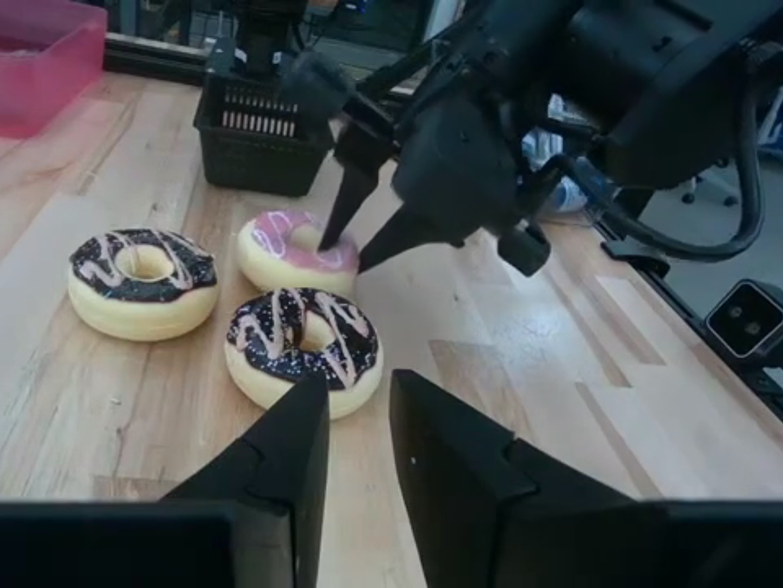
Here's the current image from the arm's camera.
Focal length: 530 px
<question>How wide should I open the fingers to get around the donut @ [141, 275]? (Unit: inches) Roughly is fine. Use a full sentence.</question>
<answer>Side to side, the width of the donut @ [141, 275] is about 3in.</answer>
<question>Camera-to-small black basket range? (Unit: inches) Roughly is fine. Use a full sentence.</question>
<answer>From where the picture was taken, the small black basket is about 16in away.</answer>
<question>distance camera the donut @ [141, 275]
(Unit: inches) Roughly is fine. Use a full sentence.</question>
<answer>The camera is separated from the donut @ [141, 275] by 12in.</answer>
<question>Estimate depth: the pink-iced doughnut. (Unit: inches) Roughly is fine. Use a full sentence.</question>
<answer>Looking through the camera, the pink-iced doughnut is about 13in away.</answer>
